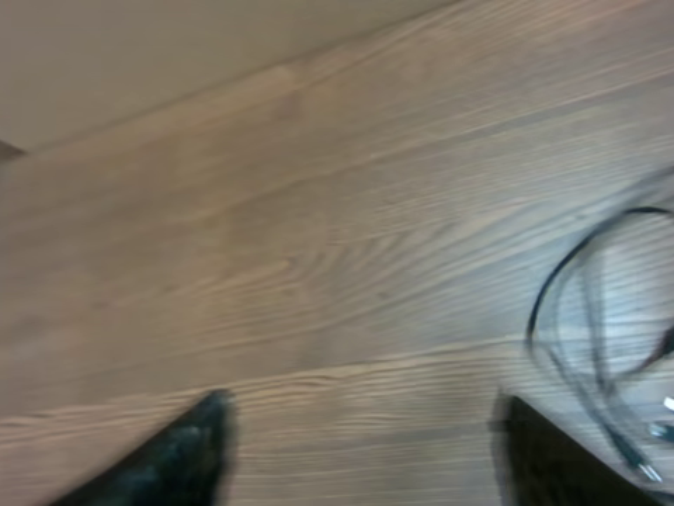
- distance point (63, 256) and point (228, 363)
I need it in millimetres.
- roughly 304 mm
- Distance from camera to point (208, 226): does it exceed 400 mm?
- yes
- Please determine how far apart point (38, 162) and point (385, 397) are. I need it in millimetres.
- roughly 620 mm
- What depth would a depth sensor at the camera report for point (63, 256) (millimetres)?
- roughly 642 mm
